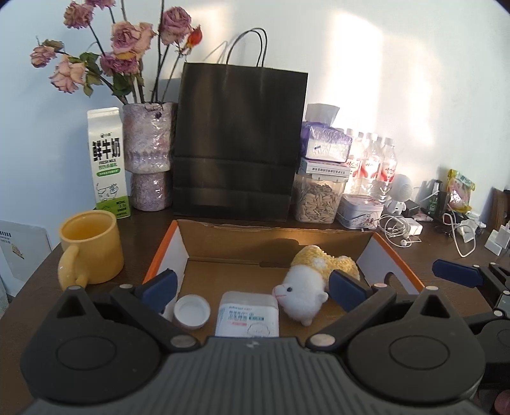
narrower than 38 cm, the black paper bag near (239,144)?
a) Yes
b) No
a
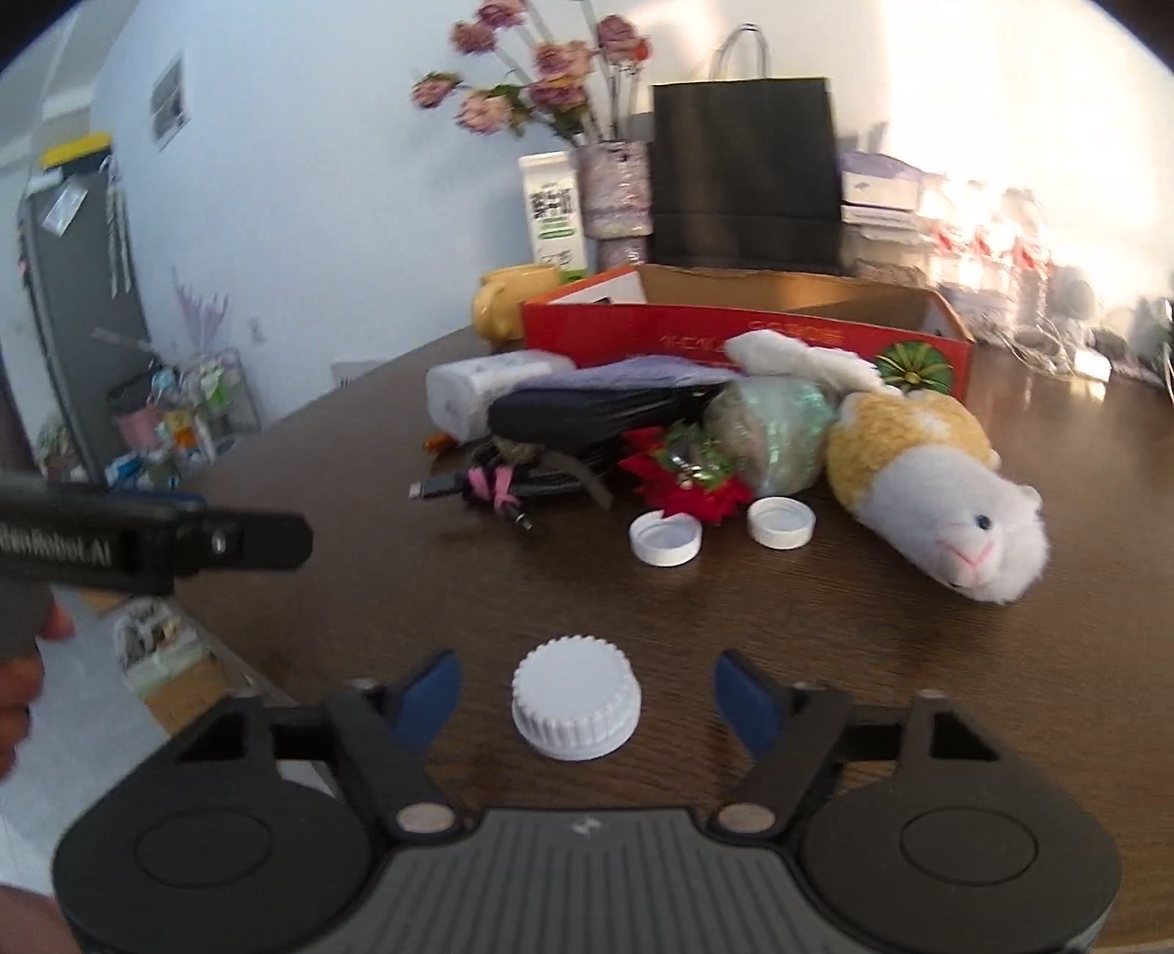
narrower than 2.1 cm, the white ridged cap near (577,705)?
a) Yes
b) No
b
